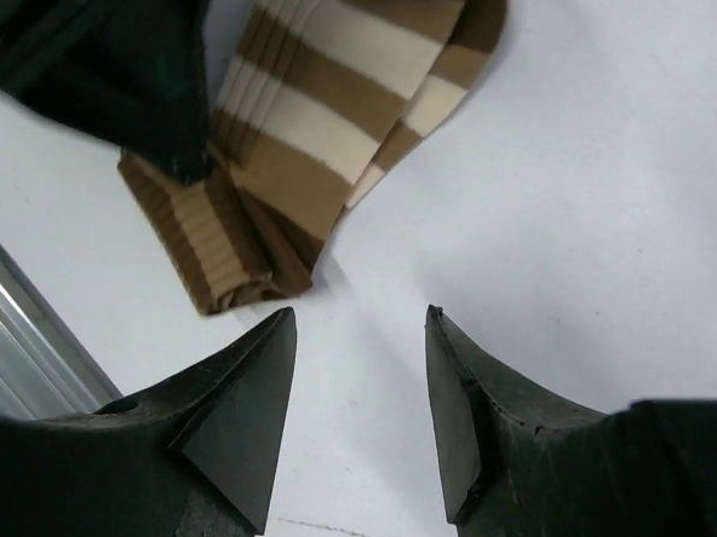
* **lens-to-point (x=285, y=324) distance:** 0.134m
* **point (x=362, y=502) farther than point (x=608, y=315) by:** 0.057m
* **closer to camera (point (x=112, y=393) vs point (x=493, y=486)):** point (x=493, y=486)
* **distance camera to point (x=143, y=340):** 0.270m
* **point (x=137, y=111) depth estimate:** 0.178m
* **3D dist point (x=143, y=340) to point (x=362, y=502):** 0.154m
